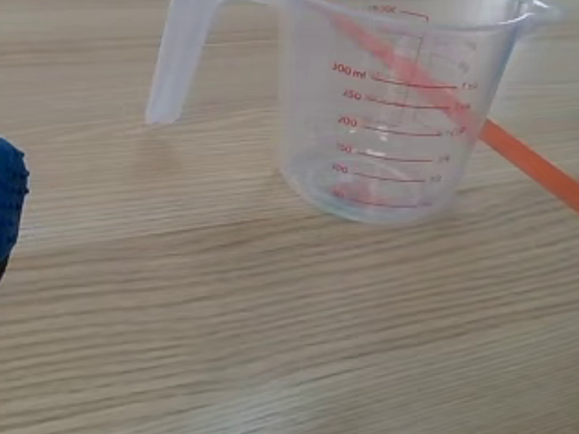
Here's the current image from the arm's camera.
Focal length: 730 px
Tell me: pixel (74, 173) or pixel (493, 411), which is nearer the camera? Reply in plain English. Pixel (493, 411), it seems.
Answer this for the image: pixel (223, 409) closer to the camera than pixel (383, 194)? yes
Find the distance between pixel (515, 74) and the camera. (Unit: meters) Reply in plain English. Roughly 0.453 metres from the viewpoint.
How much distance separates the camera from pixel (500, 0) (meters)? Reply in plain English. Estimated at 0.268 metres.
